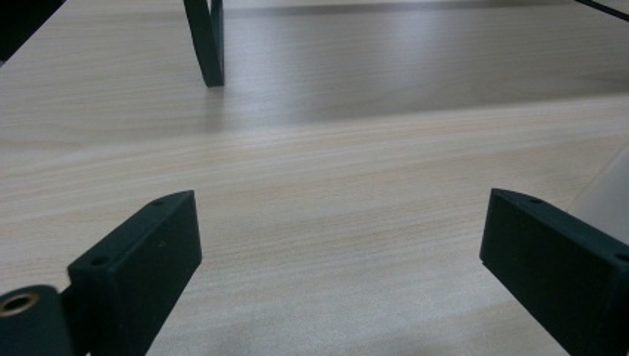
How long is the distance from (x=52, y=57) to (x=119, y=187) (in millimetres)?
213

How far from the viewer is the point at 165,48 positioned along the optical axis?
331mm

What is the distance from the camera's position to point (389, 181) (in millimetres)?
207

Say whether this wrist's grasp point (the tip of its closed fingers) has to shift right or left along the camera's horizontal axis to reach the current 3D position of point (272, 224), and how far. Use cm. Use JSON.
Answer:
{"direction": "left", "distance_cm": 3.3}

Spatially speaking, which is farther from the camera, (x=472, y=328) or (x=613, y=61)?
(x=613, y=61)

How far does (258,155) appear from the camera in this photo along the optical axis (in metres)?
0.220

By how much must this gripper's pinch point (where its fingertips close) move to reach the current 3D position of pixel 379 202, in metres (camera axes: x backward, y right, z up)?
(-0.081, 0.029, -0.007)

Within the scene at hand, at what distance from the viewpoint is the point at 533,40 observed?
379mm

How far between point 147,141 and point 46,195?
66 millimetres

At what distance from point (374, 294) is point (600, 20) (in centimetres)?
53.6

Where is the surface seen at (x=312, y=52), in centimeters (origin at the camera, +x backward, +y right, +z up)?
(-33.3, -0.3, 13.0)

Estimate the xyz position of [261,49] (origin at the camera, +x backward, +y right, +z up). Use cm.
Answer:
(-33.4, -5.5, 13.4)

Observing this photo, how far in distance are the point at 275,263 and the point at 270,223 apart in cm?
2.6

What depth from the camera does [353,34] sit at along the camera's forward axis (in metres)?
0.370

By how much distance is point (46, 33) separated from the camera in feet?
1.130

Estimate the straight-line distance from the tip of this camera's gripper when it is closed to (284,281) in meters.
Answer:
0.066

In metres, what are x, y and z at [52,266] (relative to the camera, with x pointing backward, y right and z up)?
(-0.160, -0.131, -0.044)

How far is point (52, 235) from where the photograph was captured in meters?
0.172

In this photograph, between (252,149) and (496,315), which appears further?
(252,149)

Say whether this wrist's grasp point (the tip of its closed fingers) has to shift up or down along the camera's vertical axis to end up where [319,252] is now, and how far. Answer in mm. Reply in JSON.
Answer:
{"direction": "down", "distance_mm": 32}

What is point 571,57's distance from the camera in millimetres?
350

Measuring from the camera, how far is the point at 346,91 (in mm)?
281

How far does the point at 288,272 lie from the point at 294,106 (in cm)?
14.7

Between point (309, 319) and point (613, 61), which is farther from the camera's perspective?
point (613, 61)

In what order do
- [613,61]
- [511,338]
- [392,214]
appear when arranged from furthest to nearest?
1. [613,61]
2. [392,214]
3. [511,338]

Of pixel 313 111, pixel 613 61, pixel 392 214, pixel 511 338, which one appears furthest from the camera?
pixel 613 61

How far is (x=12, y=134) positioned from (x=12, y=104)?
4.2 cm
